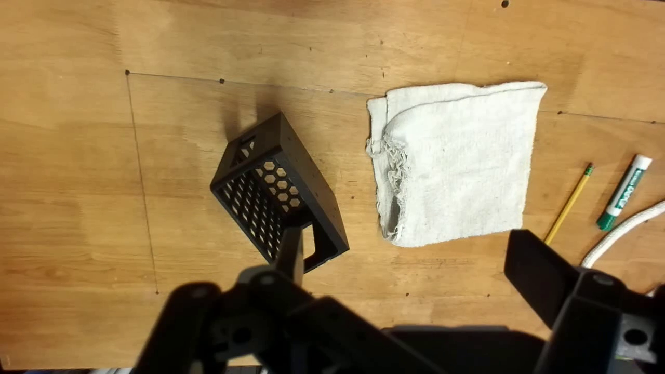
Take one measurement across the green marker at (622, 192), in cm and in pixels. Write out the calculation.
True size ~ 12.0 cm
Edge pixels: (601, 228), (645, 156)
Size in the image = sqrt((645 - 601)**2 + (228 - 156)**2) = 84 px
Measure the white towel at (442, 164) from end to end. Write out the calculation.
True size ~ 21.6 cm
Edge pixels: (373, 166), (529, 162)
Size in the image = sqrt((529 - 373)**2 + (166 - 162)**2) = 156 px
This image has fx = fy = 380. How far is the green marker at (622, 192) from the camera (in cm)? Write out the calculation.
Depth = focal length * true size / size in the image = 380 * 12.0 / 84 = 54.3 cm
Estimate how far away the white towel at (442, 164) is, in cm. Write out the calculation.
Depth = focal length * true size / size in the image = 380 * 21.6 / 156 = 52.6 cm
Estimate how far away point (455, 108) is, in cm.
47.5
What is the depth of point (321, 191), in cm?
42.0
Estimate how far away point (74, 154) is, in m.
0.453
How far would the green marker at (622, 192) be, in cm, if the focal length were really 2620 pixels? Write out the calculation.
Depth = focal length * true size / size in the image = 2620 * 12.0 / 84 = 374.3 cm
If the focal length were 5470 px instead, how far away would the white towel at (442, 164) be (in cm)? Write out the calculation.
Depth = focal length * true size / size in the image = 5470 * 21.6 / 156 = 757.4 cm
